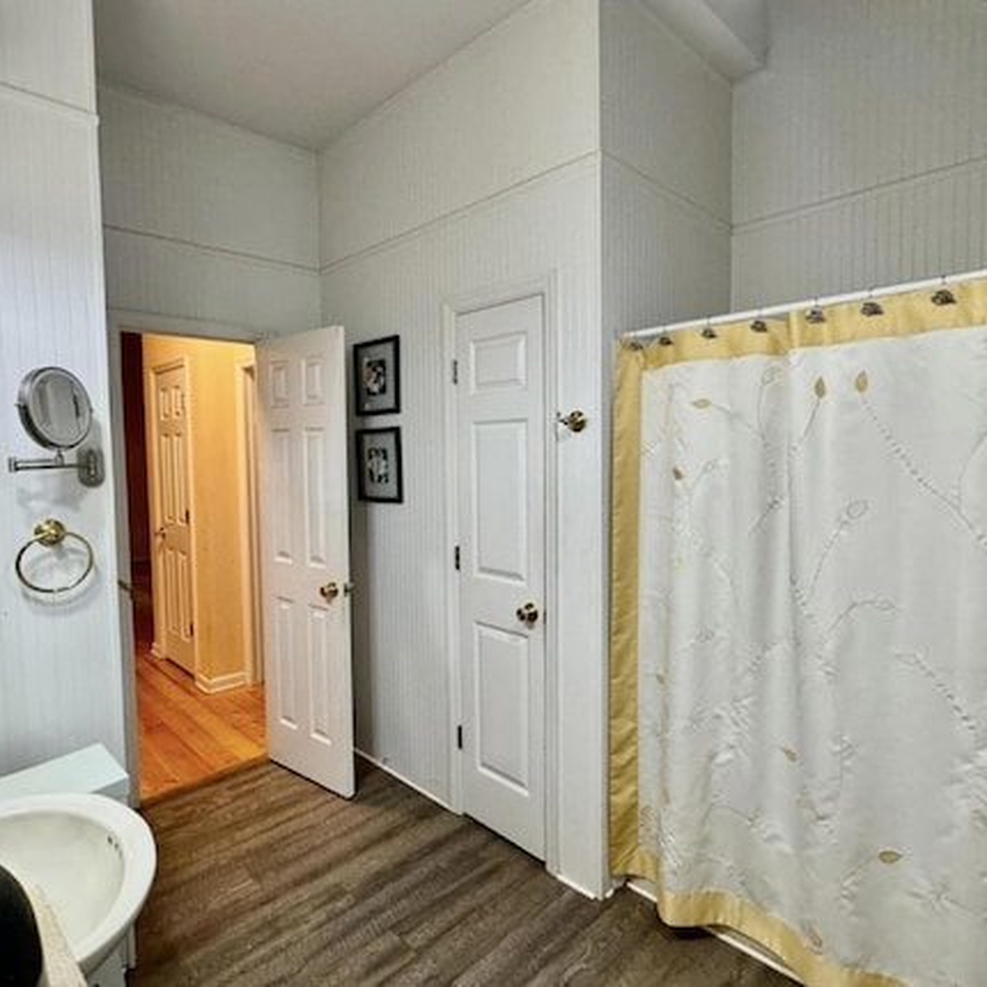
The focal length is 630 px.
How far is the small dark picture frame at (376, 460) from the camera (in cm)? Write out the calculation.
Edge pixels: (378, 428), (380, 503)
Actual span ≈ 32.8 cm
Span in pixels = sqrt((380 - 378)^2 + (503 - 428)^2) = 75 px
Depth = focal length * actual span / span in pixels = 630 * 32.8 / 75 = 275.5 cm
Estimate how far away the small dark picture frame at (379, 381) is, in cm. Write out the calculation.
Edge pixels: (376, 338), (379, 415)
Actual span ≈ 33.1 cm
Span in pixels = sqrt((379 - 376)^2 + (415 - 338)^2) = 77 px
Depth = focal length * actual span / span in pixels = 630 * 33.1 / 77 = 270.8 cm
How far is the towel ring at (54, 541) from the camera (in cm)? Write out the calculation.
Edge pixels: (13, 562), (95, 562)
Actual span ≈ 21.0 cm
Span in pixels = 95 - 13 = 82 px
Depth = focal length * actual span / span in pixels = 630 * 21.0 / 82 = 161.3 cm
